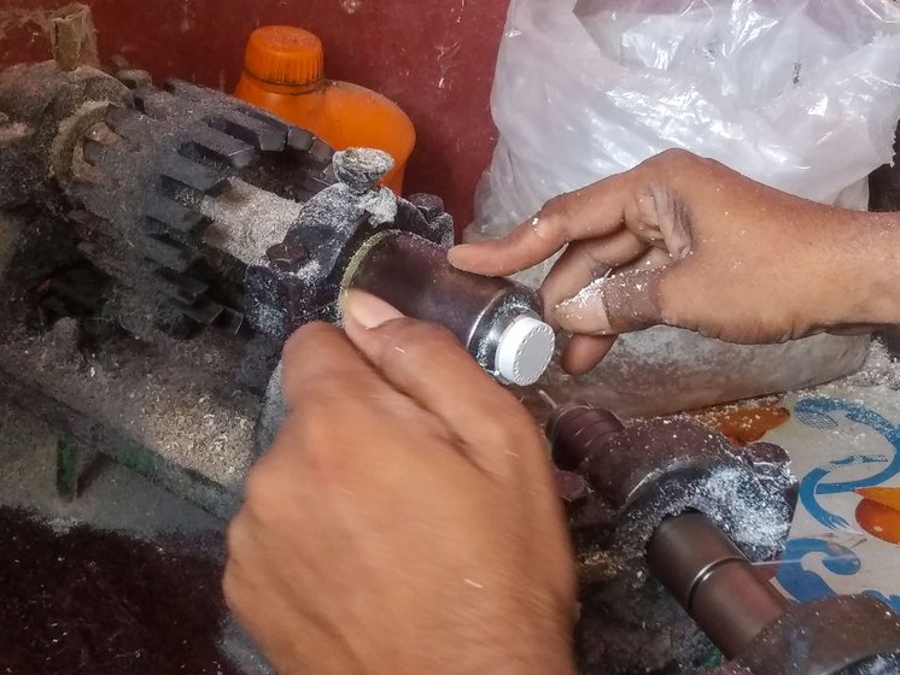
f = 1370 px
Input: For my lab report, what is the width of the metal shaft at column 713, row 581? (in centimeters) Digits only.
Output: 3.0
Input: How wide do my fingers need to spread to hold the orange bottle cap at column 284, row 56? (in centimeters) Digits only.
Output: 4.2
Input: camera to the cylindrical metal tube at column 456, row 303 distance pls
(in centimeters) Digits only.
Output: 51.8
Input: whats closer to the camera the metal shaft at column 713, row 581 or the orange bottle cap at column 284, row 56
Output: metal shaft
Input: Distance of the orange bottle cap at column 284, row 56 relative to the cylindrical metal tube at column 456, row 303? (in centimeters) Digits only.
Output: 28.7
